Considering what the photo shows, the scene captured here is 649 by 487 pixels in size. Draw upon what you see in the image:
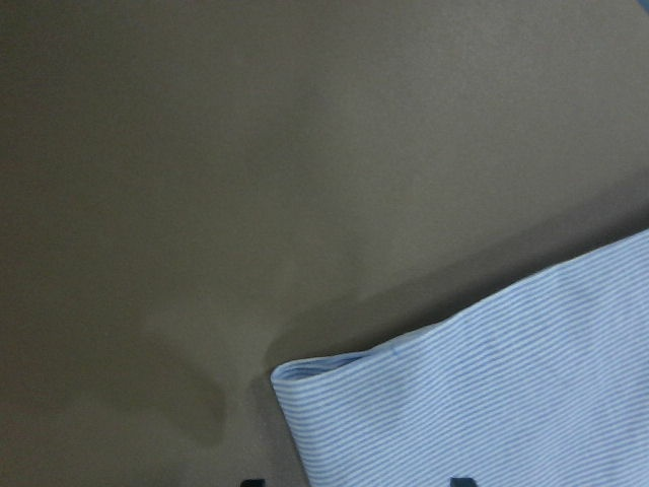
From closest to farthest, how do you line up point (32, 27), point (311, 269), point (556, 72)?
1. point (32, 27)
2. point (311, 269)
3. point (556, 72)

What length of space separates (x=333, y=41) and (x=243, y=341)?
0.109 metres

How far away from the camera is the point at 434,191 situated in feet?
0.608

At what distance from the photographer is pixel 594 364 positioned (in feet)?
0.671

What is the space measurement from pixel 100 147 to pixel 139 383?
0.077m

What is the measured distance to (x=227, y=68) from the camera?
0.153 m

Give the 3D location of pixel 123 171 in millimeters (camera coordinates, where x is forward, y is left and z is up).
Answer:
(146, 63, 23)

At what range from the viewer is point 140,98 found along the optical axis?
0.145m

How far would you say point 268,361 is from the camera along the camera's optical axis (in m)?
0.170

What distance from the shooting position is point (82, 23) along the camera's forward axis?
0.137 m

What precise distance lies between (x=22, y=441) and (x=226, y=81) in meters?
0.130

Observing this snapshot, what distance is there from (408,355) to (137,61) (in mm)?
133

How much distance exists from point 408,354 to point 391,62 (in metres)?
0.106

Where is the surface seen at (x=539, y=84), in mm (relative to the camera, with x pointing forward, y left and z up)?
(196, -89, 67)

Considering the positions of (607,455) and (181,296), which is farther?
(607,455)

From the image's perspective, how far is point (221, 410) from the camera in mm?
167

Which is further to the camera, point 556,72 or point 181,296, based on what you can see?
point 556,72

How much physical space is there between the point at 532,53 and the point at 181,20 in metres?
0.138

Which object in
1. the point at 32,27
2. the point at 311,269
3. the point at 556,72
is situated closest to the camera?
the point at 32,27

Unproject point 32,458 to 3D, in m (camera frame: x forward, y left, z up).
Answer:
(0.148, 0.092, -0.067)

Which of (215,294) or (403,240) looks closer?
(215,294)

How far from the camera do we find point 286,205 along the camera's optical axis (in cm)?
16.5

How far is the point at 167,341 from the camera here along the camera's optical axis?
15.7 centimetres
